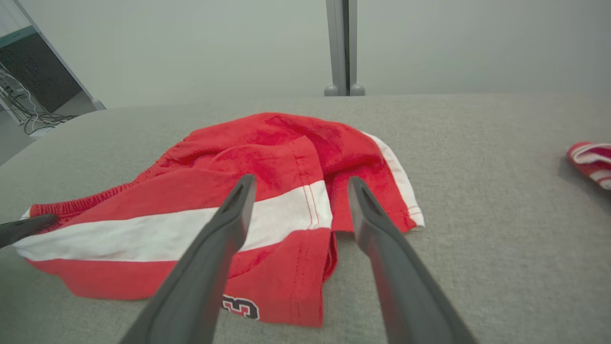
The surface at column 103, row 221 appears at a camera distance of 18 centimetres.
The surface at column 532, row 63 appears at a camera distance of 48 centimetres.
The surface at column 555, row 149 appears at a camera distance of 22 centimetres.
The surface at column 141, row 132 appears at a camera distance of 37 centimetres.
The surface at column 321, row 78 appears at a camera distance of 63 centimetres.
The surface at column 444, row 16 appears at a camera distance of 47 centimetres.
